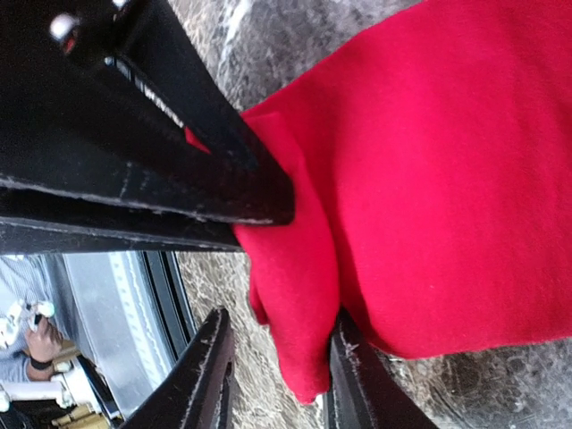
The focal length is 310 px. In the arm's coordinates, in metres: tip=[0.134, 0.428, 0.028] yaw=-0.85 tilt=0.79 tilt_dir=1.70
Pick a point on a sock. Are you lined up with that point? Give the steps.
Sock: at (429, 161)
Where the gripper would land if lowered vertically: (281, 324)
Error right in the picture ≈ 0.032 m
Error up in the picture ≈ 0.045 m
Picture right, in the arm's axes = (cos(yaw), sin(yaw)) = (cos(-0.85), sin(-0.85)) = (0.660, -0.751)
Picture up, in the arm's axes = (-sin(yaw), cos(yaw)) = (0.751, 0.660)
Move = error right * picture right + error up * picture up = 0.032 * (0.660, -0.751) + 0.045 * (0.751, 0.660) = (0.055, 0.006) m
Target = tip + move = (0.134, 0.428) + (0.055, 0.006) = (0.189, 0.434) m
Distance to move = sqrt(0.055^2 + 0.006^2) = 0.055 m
Lined up (within 0.02 m)? 0.055 >= 0.02, so no
